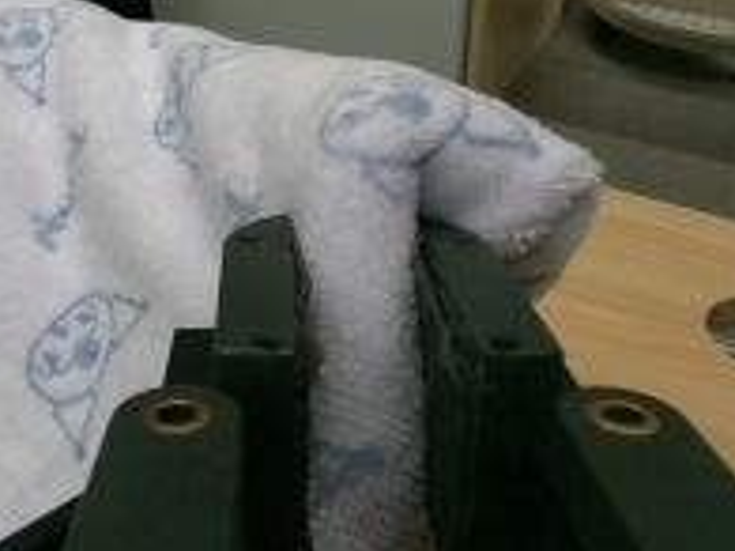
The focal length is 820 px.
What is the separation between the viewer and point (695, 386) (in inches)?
15.03

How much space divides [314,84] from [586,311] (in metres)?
0.32

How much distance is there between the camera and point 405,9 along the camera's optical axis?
1.49 m

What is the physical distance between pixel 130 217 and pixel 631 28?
6.087 feet

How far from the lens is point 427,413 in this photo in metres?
0.09

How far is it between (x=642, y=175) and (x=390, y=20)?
53.2 centimetres

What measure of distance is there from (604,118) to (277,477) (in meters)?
1.66

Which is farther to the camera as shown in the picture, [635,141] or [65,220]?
[635,141]

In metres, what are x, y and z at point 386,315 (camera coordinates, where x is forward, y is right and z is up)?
(0.095, 0.002, -0.004)

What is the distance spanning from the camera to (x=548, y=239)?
118mm

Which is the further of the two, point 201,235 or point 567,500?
point 201,235

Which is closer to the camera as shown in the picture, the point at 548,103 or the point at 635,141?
the point at 635,141

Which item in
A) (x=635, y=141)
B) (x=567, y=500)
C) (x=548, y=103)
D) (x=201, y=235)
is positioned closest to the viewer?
(x=567, y=500)

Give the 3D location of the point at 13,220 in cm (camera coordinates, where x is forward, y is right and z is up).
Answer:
(14.0, -6.3, 1.0)

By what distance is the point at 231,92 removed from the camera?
5.38 inches

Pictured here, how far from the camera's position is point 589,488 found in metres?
0.07

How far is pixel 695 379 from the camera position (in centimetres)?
38.6

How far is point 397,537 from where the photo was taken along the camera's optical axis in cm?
9.1

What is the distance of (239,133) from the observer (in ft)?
0.42

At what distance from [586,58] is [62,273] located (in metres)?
1.84

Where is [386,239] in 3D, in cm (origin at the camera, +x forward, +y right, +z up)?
(9.7, 0.2, 0.4)

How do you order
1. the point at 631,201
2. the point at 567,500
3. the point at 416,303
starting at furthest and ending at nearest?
1. the point at 631,201
2. the point at 416,303
3. the point at 567,500
